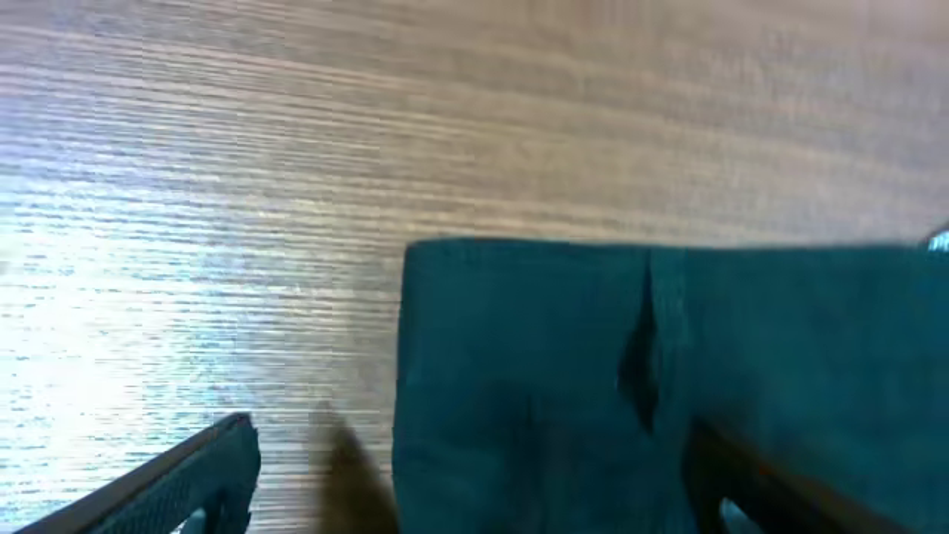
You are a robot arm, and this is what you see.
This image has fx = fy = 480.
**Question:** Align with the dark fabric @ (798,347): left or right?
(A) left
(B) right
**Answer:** B

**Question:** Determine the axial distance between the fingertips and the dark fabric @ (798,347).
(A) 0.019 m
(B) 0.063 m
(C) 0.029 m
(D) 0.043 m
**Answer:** B

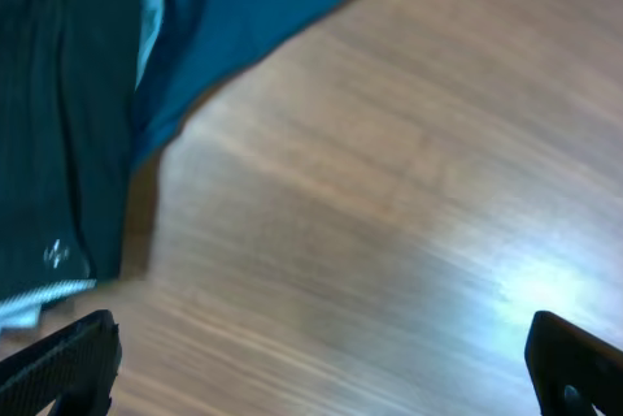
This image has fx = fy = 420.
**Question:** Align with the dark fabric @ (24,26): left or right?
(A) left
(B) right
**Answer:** A

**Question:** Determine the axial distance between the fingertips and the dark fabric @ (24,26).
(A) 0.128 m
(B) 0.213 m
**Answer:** B

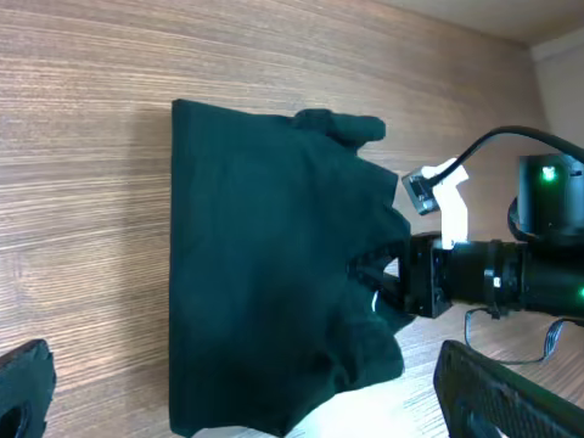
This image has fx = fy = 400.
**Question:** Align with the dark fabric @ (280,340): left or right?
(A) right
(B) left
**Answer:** A

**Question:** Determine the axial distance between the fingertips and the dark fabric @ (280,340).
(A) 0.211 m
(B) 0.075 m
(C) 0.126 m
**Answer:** A

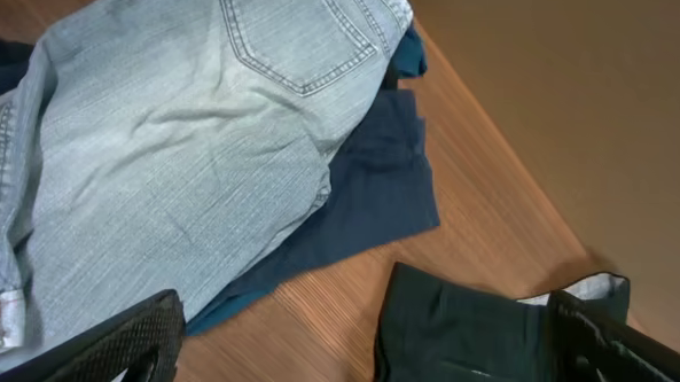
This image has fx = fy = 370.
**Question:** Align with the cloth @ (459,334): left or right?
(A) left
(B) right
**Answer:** B

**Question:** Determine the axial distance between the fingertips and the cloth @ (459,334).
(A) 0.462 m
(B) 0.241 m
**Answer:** B

